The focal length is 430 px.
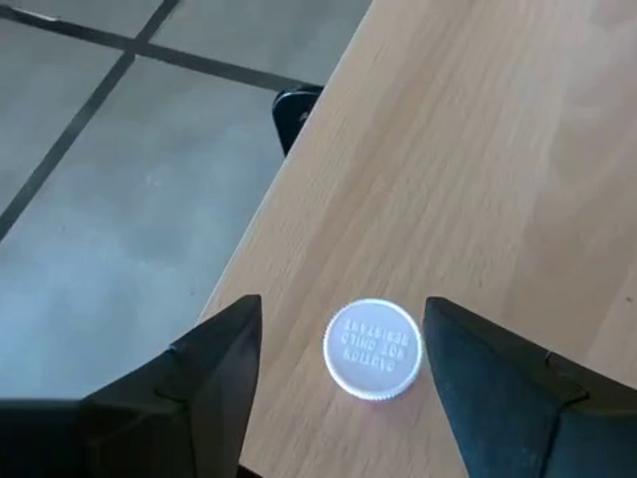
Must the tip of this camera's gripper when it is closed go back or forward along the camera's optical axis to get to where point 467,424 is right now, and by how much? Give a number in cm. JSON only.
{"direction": "back", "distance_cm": 2.5}

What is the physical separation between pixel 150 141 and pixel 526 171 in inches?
61.72

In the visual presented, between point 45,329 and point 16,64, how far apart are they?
1.306m

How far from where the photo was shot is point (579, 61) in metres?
0.209

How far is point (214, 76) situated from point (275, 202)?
161.6 centimetres

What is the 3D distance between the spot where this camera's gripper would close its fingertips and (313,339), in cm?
6.7

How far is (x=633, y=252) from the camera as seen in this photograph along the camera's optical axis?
0.168 meters

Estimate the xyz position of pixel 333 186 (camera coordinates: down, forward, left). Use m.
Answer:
(-0.024, 0.201, -0.007)

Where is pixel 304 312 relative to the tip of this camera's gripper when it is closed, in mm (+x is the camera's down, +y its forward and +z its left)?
(10, 68, 14)

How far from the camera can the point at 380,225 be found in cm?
18.8

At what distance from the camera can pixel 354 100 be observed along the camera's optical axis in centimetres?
22.1

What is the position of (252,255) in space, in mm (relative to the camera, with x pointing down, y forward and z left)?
(7, 194, 30)

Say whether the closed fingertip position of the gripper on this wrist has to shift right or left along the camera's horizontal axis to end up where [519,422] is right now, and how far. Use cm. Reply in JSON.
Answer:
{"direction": "right", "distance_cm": 2.3}

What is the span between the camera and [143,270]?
4.367 feet

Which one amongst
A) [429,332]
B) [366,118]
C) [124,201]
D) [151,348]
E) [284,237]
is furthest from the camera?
[124,201]

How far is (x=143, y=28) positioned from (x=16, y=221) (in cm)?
96.0

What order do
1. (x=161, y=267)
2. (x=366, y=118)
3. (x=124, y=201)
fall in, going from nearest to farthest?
(x=366, y=118) < (x=161, y=267) < (x=124, y=201)

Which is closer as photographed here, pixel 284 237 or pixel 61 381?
pixel 284 237

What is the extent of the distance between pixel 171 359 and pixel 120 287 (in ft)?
4.547

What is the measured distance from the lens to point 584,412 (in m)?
0.056

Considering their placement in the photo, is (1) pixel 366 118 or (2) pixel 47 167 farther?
(2) pixel 47 167

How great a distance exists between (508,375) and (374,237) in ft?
0.388

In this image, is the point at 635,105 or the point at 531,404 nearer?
the point at 531,404

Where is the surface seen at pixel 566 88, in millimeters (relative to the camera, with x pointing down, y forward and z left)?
(-71, 203, -116)

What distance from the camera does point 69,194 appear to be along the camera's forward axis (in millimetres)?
1512

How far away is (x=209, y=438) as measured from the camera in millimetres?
65

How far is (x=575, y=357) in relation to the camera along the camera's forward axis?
0.155m
